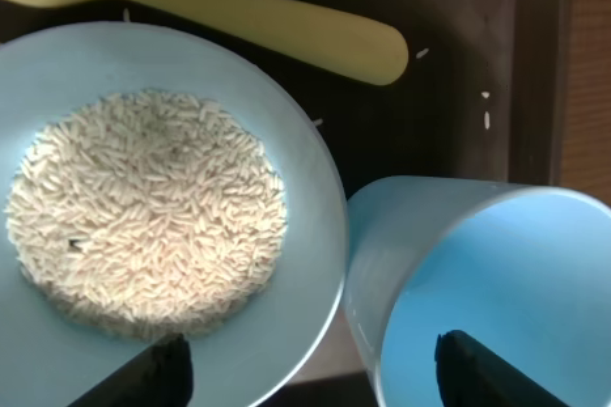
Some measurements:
- From the jaws, how far left or right is the blue bowl at (x=24, y=360)?
A: 8.9 centimetres to the left
B: 8.9 centimetres to the right
- A
- Tell me the sideways offset of the yellow spoon at (x=340, y=41) relative to the end effector. (Unit: cm)
- 1.2 centimetres to the right
- How far is the yellow spoon at (x=340, y=41) beyond where the jaws currently end, along the gripper axis?
A: 9.5 centimetres
B: 5.8 centimetres
- A
- Depth estimate for the blue bowl at (x=24, y=360), please.
A: 13.2 centimetres
B: 24.1 centimetres
- A
